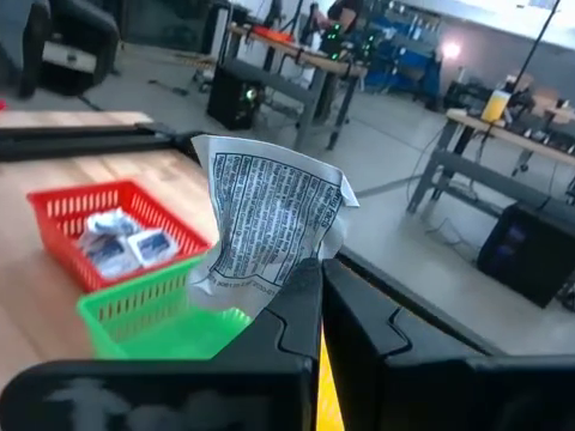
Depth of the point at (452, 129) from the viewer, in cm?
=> The z-distance from the camera to the point at (452, 129) is 285.7 centimeters.
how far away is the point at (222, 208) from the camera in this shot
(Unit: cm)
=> In camera coordinates, the point at (222, 208) has a depth of 12.3 centimeters.
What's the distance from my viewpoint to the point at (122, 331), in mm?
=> The distance from the camera to the point at (122, 331) is 318 millimeters.
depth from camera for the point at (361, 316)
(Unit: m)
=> The point at (361, 316) is at a depth of 0.072 meters.
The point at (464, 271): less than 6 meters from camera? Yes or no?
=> Yes
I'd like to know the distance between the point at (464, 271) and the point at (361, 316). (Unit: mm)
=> The vector from the point at (464, 271) to the point at (361, 316) has a length of 2746 millimeters.
